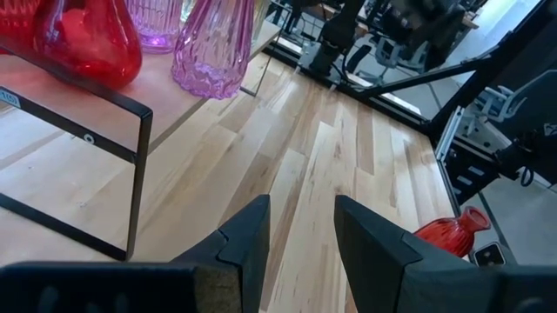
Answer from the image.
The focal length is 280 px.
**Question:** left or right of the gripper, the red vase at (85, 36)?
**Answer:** left

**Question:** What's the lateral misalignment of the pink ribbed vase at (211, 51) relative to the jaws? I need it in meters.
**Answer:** left by 0.075m

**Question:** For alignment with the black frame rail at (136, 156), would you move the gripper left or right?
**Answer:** left

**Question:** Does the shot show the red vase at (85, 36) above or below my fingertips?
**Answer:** above

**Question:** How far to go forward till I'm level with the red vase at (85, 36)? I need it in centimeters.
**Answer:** approximately 11.2cm

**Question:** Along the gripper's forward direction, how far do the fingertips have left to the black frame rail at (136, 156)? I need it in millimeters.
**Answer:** approximately 80mm

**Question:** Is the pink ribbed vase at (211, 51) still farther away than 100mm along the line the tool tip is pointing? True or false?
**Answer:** true

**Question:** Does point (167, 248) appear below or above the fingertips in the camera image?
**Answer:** below

